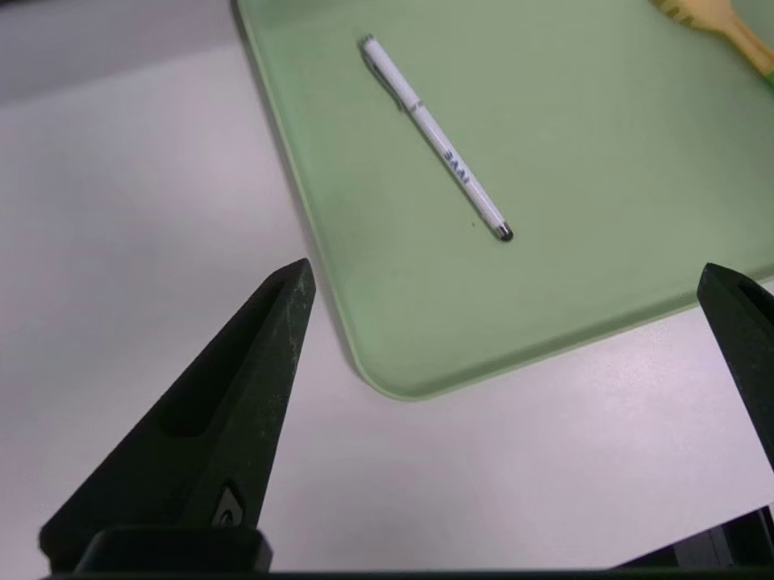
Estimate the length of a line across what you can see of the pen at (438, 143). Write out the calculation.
True size ≈ 14.0 cm
Opposite edges: (363, 40), (510, 241)
Apparent size = √((510 − 363)² + (241 − 40)²) = 249 px
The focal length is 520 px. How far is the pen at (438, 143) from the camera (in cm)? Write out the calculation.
Distance = focal length × true size ÷ apparent size = 520 × 14.0 ÷ 249 = 29.2 cm
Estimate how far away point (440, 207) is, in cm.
30.4
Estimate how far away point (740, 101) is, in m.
0.326
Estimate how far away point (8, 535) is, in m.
0.279
